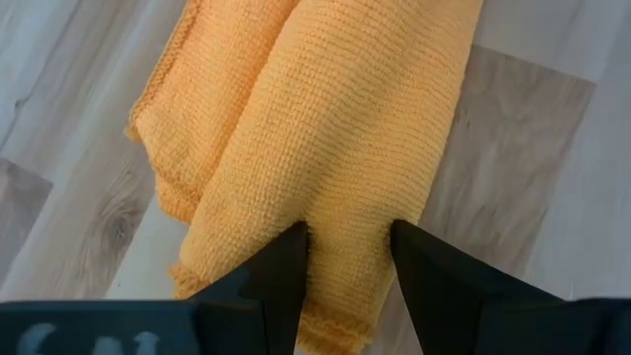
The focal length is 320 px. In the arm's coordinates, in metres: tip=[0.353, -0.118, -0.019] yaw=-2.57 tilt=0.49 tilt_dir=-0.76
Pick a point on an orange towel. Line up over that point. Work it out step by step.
Orange towel: pixel (292, 113)
Going straight down, the gripper lands at: (347, 236)
Offset right in the image ≈ -0.015 m
Offset up in the image ≈ 0.037 m
Image right, in the arm's axes = (cos(yaw), sin(yaw)) = (cos(-2.57), sin(-2.57)) = (-0.841, -0.541)
Image up, in the arm's axes = (-sin(yaw), cos(yaw)) = (0.541, -0.841)
Move = offset right * image right + offset up * image up = -0.015 * (-0.841, -0.541) + 0.037 * (0.541, -0.841) = (0.033, -0.023) m
Target = tip + move = (0.353, -0.118) + (0.033, -0.023) = (0.386, -0.141) m
Distance to move = sqrt(0.033^2 + (-0.023)^2) = 0.040 m
Lined up before the move (within 0.02 m)? 0.040 >= 0.02, so no
